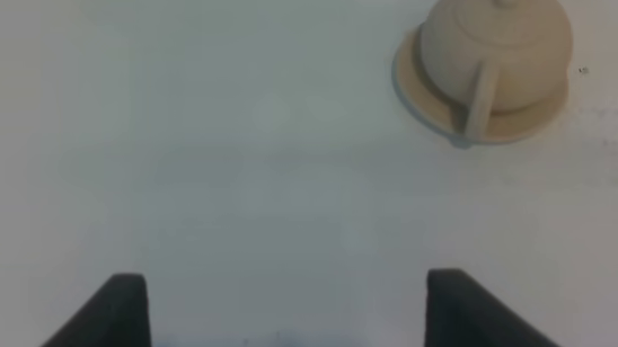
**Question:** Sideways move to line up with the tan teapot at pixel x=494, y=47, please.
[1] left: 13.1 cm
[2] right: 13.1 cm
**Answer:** [2]

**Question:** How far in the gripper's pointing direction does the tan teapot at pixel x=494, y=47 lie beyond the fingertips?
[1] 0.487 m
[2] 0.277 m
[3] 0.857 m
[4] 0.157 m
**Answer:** [2]

